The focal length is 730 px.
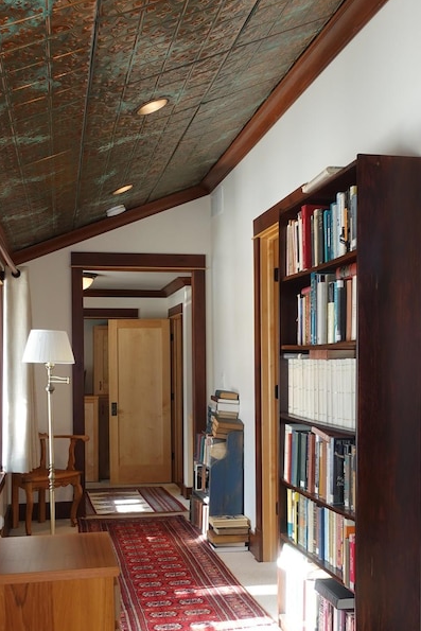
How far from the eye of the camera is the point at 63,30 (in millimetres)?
2485

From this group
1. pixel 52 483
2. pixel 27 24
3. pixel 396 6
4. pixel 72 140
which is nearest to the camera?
pixel 27 24

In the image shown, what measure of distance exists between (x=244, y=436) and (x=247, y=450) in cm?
13

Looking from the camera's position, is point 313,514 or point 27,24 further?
point 313,514

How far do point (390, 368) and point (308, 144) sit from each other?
1.72 meters

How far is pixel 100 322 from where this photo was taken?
387 inches

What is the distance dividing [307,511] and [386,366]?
3.02 feet

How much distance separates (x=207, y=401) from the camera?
6667 mm

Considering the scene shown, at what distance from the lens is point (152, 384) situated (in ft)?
28.6

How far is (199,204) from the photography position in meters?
6.72

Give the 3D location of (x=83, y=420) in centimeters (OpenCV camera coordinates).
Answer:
(-111, 92, 634)

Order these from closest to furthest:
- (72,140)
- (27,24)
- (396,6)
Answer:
1. (27,24)
2. (396,6)
3. (72,140)

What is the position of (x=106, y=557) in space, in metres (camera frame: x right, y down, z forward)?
(-0.31, 0.73, 2.17)

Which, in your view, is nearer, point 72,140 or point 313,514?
point 313,514

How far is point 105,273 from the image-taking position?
24.7 ft

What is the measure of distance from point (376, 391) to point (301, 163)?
1815 millimetres

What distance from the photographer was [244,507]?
5.35 metres

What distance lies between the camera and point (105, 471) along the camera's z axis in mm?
9213

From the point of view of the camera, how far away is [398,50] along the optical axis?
117 inches

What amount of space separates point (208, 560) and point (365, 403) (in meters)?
2.68

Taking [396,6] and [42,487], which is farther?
[42,487]

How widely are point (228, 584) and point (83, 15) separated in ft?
10.6

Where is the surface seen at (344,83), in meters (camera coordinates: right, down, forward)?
(0.62, -1.07, 3.51)
